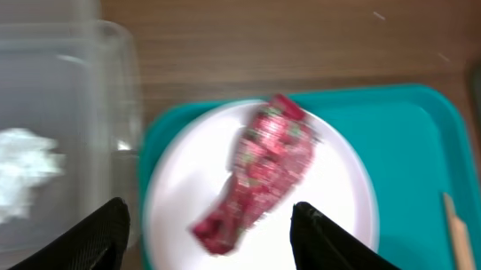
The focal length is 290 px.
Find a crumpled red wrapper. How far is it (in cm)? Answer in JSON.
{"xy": [268, 168], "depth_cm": 22.7}
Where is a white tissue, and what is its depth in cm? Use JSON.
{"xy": [2, 176], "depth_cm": 18.9}
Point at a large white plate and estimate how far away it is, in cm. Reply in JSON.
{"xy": [343, 190], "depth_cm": 24.9}
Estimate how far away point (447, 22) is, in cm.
30.9
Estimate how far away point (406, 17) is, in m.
0.303
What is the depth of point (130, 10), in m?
0.265
